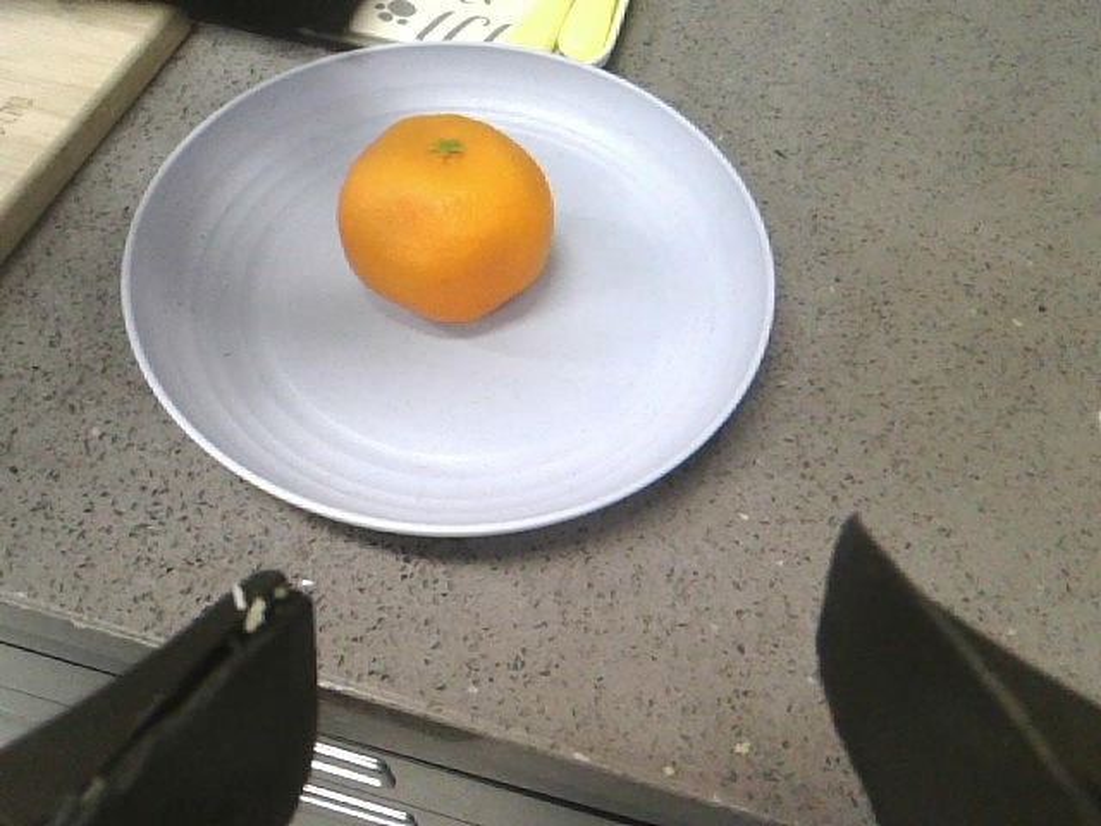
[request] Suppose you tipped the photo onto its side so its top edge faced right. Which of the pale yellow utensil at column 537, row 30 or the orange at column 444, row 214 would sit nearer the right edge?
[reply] the pale yellow utensil
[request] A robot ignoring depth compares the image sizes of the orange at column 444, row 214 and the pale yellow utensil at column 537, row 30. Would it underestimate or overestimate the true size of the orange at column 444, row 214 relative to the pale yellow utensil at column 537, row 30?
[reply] overestimate
